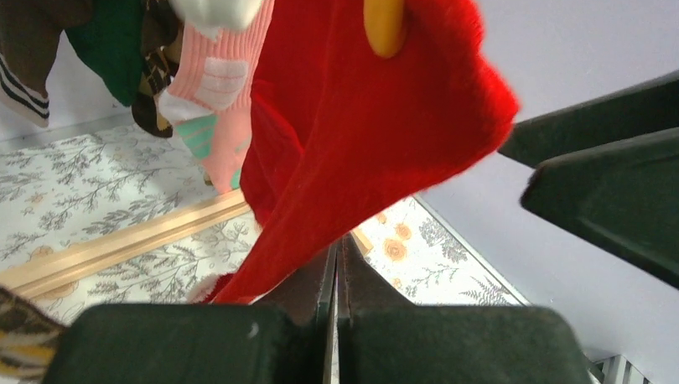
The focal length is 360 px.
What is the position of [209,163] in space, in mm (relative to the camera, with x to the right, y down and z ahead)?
(-134, -29, 371)

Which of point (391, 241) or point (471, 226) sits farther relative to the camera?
point (471, 226)

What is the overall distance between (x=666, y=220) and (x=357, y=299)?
0.069 metres

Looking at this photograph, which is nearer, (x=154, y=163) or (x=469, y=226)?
(x=154, y=163)

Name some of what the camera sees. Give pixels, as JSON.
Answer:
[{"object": "fuzzy red fabric sock", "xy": [355, 130]}]

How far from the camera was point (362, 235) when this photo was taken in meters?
0.482

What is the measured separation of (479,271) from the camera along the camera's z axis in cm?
55.7

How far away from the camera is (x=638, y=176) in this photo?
0.076m

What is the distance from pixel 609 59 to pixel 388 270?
0.379m

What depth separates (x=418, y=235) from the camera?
0.556 m

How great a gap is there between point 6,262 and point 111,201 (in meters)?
0.106

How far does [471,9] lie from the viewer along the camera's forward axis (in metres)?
0.066

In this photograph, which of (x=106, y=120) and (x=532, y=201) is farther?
(x=106, y=120)

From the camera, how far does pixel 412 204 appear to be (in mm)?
594

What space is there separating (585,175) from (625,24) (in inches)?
18.43

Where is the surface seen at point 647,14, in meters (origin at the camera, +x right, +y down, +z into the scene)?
(0.343, -0.197, 0.393)

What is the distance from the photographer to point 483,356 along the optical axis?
30mm

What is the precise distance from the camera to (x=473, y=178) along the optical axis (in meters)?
0.598
